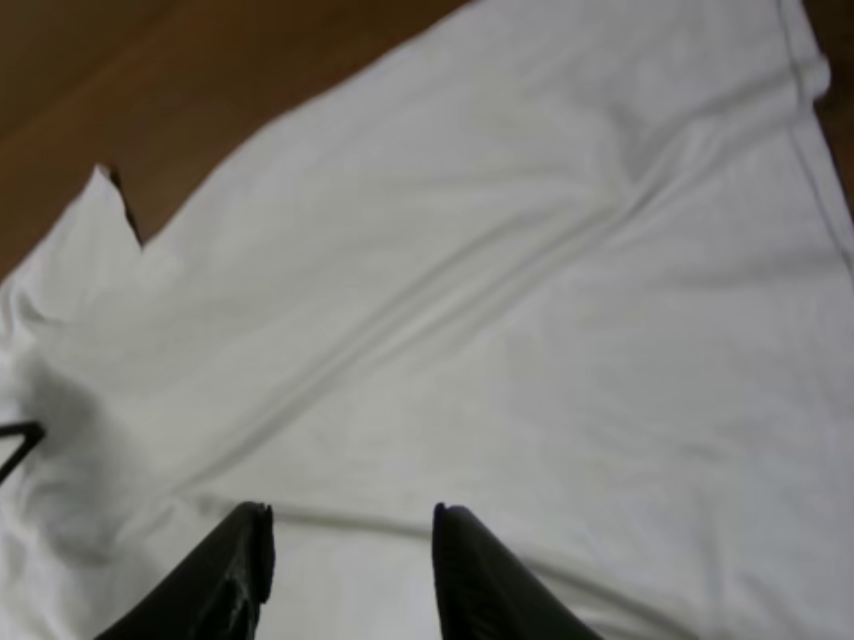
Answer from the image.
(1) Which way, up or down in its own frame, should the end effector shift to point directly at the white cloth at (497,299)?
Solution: down
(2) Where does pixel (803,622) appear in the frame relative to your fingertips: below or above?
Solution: below
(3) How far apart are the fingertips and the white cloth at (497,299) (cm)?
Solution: 22.7 centimeters
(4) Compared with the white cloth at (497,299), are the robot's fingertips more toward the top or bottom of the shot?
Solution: bottom
